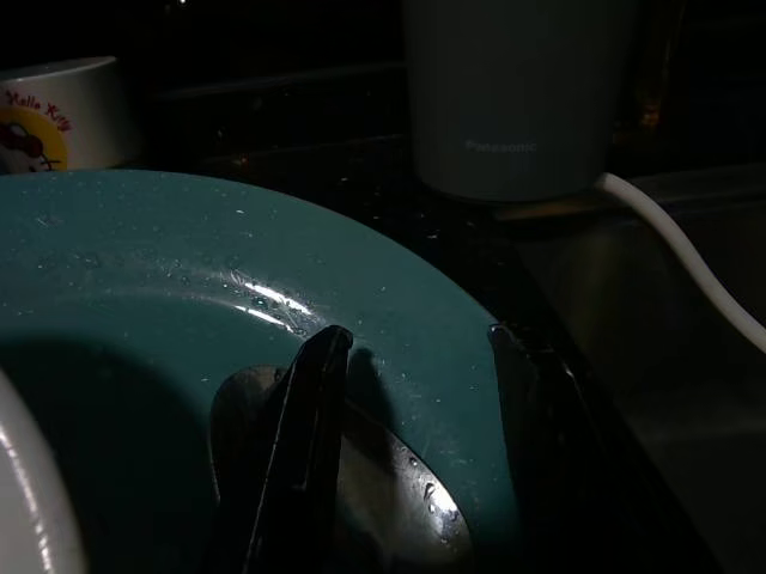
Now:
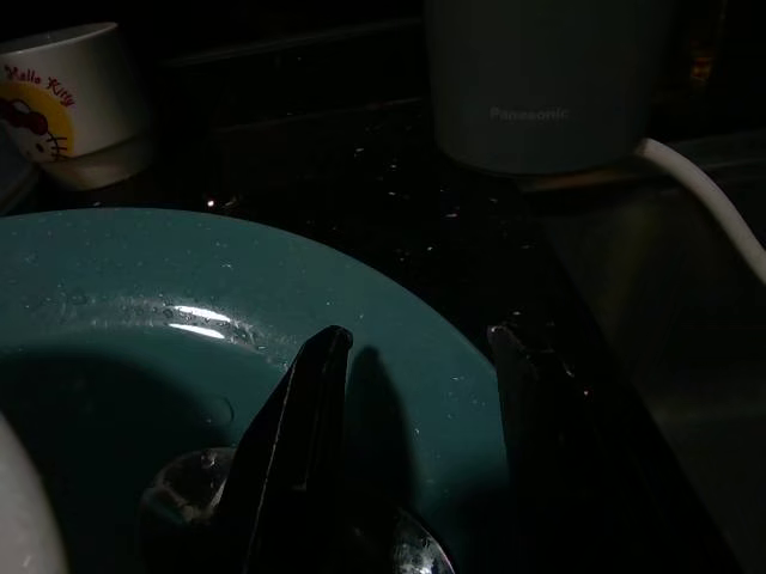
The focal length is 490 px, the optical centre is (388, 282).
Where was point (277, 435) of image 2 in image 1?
on the gripper
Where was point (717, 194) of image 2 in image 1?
[670, 224]
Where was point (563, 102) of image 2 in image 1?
[531, 137]
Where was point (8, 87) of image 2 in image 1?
[7, 112]
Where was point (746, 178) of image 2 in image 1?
[694, 211]
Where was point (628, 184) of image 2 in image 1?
[591, 214]
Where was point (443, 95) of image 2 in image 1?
[423, 129]
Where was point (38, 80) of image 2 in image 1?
[38, 106]
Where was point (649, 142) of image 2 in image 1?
[608, 176]
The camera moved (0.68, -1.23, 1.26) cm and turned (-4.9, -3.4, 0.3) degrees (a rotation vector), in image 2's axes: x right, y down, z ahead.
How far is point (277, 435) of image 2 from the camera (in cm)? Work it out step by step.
In image 1: it moves with the camera, so can't triangulate
Depth by eye ≈ 7.2 cm
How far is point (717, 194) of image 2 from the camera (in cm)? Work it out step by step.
In image 1: (670, 224)
Lens distortion: small
With the camera's turn undone = (670, 224) rotated by (4.9, 3.4, -0.3) degrees = (714, 176)
Disparity in y = 176 - 194 = -18 px
Pixels from centre = 176 - 282 = -106 px
Depth = (focal length · move down - pixels from centre · move ahead) / disparity = (490 · (-1.23) - (-106) · 1.26) / (-18) = (-602.7 - (-133.56)) / (-18) = -469.14 / (-18) = 26.1 cm
